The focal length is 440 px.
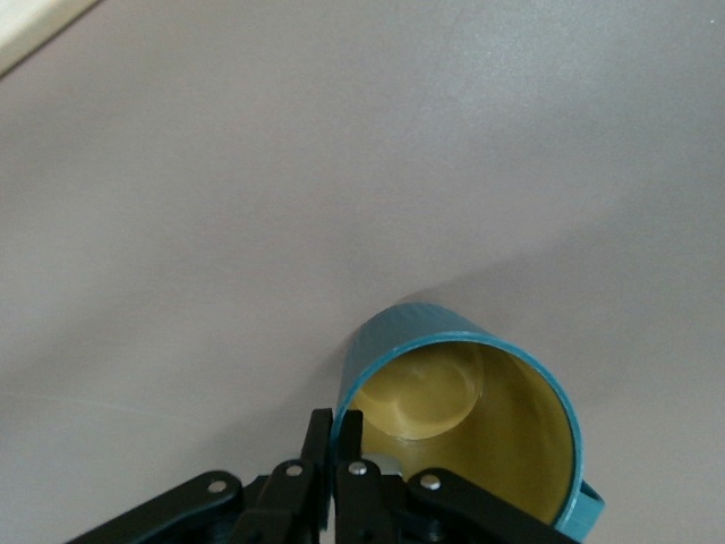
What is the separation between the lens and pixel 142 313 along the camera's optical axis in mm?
259

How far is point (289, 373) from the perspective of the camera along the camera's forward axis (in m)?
0.26

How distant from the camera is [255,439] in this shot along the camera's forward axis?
267 millimetres

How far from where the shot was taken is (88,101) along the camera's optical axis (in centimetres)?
24.2

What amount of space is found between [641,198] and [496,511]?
201 mm

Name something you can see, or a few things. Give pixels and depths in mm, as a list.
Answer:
- dark teal cup [466,404]: 223 mm

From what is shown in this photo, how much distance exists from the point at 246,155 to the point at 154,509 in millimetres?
185

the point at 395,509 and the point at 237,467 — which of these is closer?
the point at 395,509

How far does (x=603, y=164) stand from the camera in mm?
230

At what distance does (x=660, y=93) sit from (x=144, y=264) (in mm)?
295

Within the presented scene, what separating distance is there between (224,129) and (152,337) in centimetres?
12.9

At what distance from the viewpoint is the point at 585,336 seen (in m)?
0.24

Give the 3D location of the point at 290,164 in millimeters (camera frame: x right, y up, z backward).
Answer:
(-41, 60, -240)

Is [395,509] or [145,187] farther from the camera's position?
[145,187]

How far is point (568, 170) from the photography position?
23.1 cm

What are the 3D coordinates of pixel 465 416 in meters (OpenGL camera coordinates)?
(0.051, -0.073, -0.223)

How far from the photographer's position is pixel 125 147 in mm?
245

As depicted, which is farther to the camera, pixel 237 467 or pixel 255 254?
pixel 237 467
